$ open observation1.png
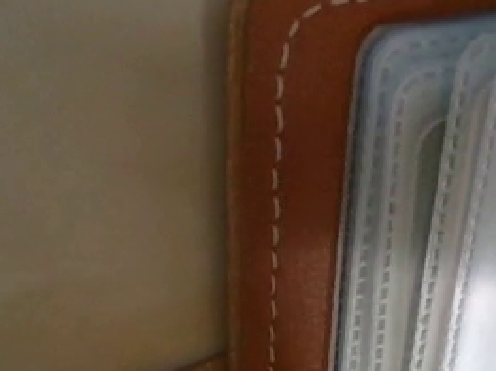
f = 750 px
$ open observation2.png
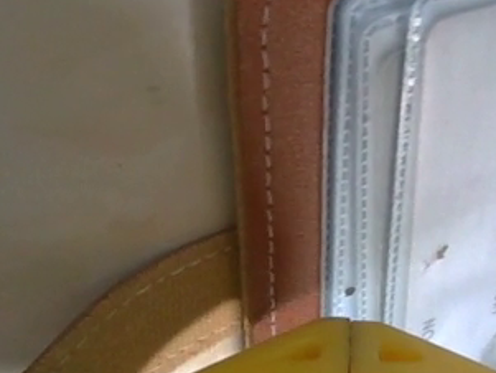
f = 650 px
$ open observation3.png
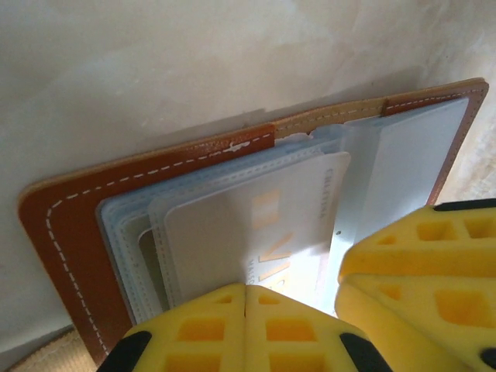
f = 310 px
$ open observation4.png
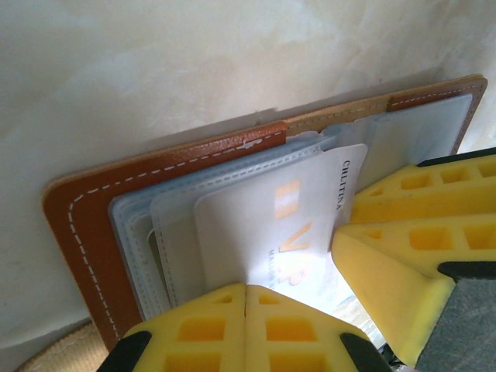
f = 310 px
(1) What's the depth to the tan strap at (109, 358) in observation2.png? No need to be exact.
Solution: 9 centimeters.
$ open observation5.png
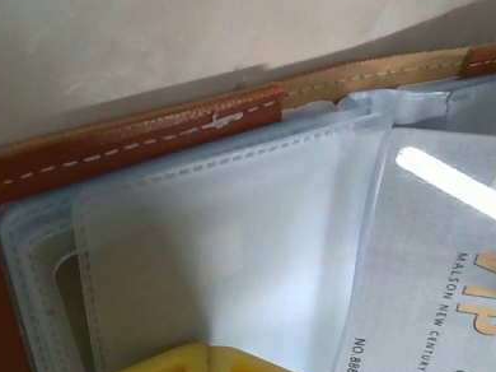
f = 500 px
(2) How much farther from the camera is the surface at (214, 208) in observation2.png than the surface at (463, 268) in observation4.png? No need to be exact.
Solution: 2 centimeters.
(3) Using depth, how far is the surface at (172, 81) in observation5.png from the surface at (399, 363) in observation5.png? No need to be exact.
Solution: 9 centimeters.
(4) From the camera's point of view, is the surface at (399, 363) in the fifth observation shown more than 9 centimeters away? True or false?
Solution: True.
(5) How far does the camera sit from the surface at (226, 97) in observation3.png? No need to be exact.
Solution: 7 centimeters.
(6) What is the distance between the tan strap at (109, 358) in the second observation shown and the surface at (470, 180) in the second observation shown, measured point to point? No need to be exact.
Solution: 6 centimeters.
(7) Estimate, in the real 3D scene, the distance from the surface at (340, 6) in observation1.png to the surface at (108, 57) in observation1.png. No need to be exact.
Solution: 2 centimeters.
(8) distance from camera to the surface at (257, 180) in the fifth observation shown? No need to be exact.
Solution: 8 centimeters.
